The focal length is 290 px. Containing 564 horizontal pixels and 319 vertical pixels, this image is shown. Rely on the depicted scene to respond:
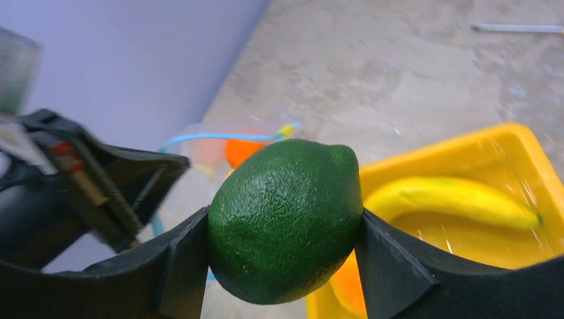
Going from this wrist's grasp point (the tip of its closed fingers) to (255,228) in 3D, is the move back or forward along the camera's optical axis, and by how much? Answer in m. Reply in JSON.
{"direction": "back", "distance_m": 0.041}

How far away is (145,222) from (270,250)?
172mm

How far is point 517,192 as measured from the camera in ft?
0.968

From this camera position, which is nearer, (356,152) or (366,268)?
(366,268)

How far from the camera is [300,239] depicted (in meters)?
0.105

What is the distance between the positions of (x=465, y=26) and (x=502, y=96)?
12.6cm

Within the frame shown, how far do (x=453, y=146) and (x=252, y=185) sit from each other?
0.254 m

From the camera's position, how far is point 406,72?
0.424 metres

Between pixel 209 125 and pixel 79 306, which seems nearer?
pixel 79 306

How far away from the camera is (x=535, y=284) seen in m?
0.041

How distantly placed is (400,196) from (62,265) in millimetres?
636

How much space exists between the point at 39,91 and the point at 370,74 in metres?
0.530

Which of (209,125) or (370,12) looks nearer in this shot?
(370,12)

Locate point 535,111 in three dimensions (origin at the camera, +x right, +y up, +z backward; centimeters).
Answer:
(27.6, 5.8, -31.7)

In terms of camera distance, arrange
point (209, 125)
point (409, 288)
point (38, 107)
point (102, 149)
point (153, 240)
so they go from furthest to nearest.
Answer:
point (209, 125) > point (38, 107) > point (102, 149) > point (153, 240) > point (409, 288)

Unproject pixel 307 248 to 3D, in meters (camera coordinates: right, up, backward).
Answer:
(0.007, -0.031, -0.106)

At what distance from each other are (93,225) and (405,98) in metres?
0.391

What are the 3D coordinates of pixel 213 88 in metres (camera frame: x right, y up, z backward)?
(-0.173, 0.176, -0.678)

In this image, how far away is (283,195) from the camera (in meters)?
0.109

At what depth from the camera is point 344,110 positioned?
1.491ft

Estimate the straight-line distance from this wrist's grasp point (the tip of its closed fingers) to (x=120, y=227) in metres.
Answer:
0.135

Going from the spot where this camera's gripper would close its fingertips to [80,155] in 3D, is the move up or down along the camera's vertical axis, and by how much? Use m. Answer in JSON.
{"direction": "up", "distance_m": 0.031}

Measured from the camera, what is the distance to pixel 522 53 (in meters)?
0.348

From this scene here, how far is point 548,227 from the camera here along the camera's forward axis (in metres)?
0.253

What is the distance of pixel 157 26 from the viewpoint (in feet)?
1.829

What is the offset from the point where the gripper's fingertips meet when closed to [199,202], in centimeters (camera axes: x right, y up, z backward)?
(-16.7, -4.9, -40.6)

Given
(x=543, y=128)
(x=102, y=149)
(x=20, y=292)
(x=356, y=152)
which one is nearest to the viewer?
(x=20, y=292)
